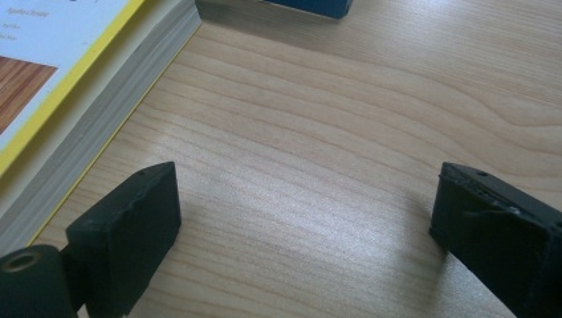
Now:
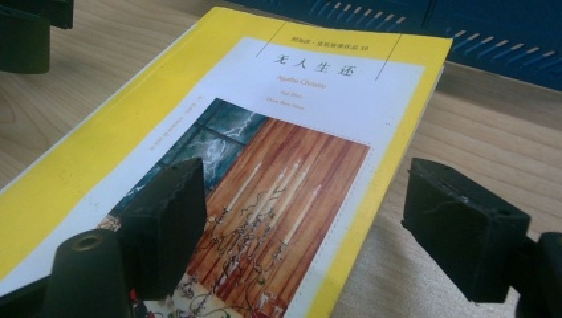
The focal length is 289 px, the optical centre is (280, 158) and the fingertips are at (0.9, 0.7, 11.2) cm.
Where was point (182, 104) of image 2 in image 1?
out of view
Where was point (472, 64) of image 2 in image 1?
out of view
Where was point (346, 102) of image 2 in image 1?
[58, 28]
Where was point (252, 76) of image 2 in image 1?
out of view
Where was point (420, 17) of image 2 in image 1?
out of view
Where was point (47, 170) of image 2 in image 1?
out of view
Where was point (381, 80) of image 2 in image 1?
[99, 1]
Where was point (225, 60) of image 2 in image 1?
out of view
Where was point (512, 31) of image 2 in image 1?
out of view
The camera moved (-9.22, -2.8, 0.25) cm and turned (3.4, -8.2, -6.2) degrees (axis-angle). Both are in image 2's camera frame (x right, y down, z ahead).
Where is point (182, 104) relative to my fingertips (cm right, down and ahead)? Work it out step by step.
In image 1: out of view, so can't triangulate
Depth by eye ~ 14.2 cm
Right of the camera = (x - centre x) * depth / focal length = (182 - 280) * 14.2 / 289 = -4.8 cm
Down from the camera = (y - centre y) * depth / focal length = (104 - 158) * 14.2 / 289 = -2.7 cm
Offset = (right, down, depth) - fingertips = (-4.8, -2.7, 14.2) - (0.9, 0.7, 11.2) = (-5.7, -3.4, 3.0) cm
Is that point where the fingertips would close? no
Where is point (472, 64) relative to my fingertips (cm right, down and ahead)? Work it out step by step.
In image 1: out of view, so can't triangulate
Depth by eye ~ 15.7 cm
Right of the camera = (x - centre x) * depth / focal length = (472 - 280) * 15.7 / 289 = 10.4 cm
Down from the camera = (y - centre y) * depth / focal length = (64 - 158) * 15.7 / 289 = -5.1 cm
Offset = (right, down, depth) - fingertips = (10.4, -5.1, 15.7) - (0.9, 0.7, 11.2) = (9.5, -5.8, 4.5) cm
Is that point where the fingertips would close? no
